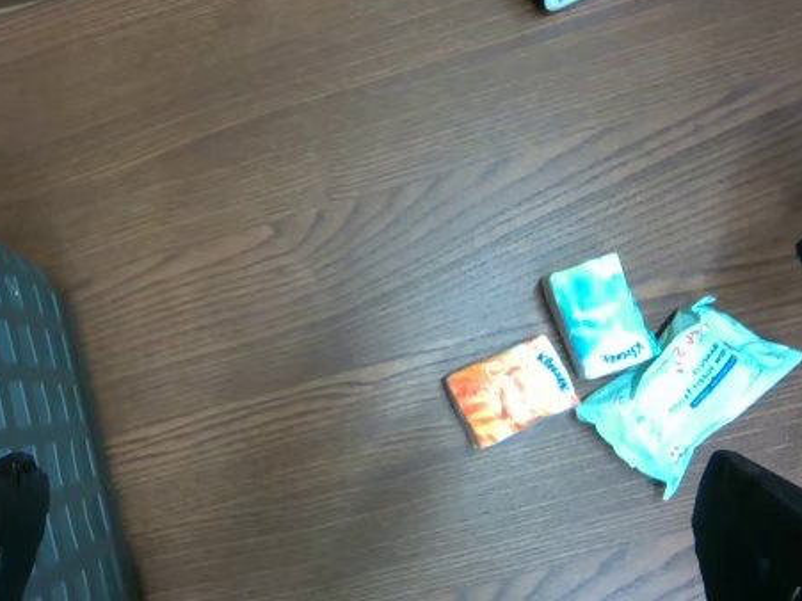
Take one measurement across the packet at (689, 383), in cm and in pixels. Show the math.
Actual size ≈ 11.9 cm
Edge pixels: (620, 456), (744, 327)
Size in pixels = √((744 - 620)² + (456 - 327)²) = 179 px
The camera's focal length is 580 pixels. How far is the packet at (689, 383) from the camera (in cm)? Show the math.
Depth = focal length · actual size / size in pixels = 580 · 11.9 / 179 = 38.6 cm
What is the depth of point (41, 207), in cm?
46.5
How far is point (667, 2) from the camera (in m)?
0.442
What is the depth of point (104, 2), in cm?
49.1
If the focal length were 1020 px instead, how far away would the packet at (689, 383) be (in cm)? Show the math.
Depth = focal length · actual size / size in pixels = 1020 · 11.9 / 179 = 67.8 cm
